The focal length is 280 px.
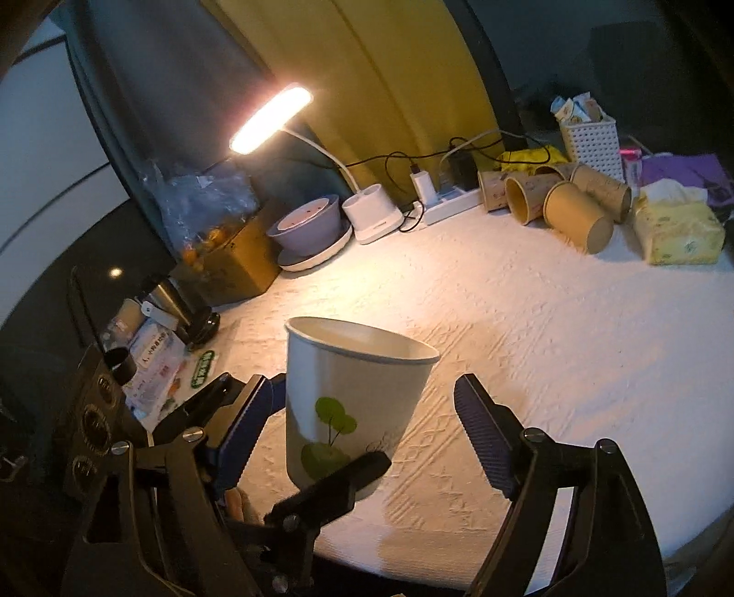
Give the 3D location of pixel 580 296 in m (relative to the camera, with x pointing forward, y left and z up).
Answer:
(0.224, -0.220, 0.005)

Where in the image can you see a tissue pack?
(679, 230)

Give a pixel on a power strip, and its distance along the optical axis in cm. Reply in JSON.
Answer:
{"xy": [450, 202], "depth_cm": 46.4}

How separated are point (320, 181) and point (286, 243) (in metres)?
0.16

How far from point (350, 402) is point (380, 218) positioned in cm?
49.4

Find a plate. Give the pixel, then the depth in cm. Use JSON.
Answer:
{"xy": [315, 259], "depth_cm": 52.6}

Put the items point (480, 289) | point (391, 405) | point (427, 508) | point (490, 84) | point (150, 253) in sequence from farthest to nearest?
point (150, 253)
point (490, 84)
point (480, 289)
point (427, 508)
point (391, 405)

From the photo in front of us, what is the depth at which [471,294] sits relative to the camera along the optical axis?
310 millimetres

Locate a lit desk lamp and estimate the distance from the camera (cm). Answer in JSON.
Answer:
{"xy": [271, 117], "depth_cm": 34.1}

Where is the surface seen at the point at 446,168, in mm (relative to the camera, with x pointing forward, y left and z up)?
(470, -154, 247)

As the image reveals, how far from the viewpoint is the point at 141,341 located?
16.95 inches

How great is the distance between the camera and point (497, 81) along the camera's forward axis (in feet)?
1.20

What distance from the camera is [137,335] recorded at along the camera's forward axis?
0.43 metres

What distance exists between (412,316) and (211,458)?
0.928ft

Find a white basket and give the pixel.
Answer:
[592, 143]

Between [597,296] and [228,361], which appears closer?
[597,296]

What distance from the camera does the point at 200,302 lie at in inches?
24.59

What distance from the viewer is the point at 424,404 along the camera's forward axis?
23.4cm

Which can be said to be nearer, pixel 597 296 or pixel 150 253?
pixel 597 296

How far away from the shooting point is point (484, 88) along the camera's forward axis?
355mm

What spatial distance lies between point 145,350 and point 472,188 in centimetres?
69.4

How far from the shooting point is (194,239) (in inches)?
19.82
